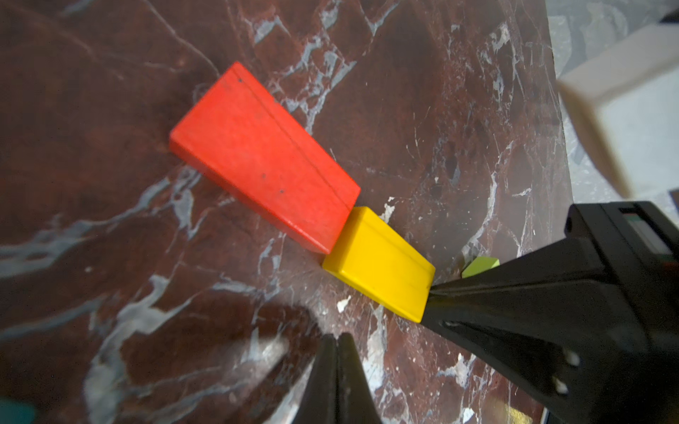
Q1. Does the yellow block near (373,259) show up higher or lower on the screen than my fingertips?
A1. Higher

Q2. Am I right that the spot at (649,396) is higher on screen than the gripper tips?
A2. No

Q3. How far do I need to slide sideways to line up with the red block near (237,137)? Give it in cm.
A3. Left: 3.0 cm

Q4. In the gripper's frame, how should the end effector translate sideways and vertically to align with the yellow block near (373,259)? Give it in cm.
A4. Right: 1.5 cm, up: 2.5 cm

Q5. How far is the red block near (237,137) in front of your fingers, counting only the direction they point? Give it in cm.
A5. 0.9 cm

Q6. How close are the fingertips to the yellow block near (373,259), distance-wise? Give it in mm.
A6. 35 mm

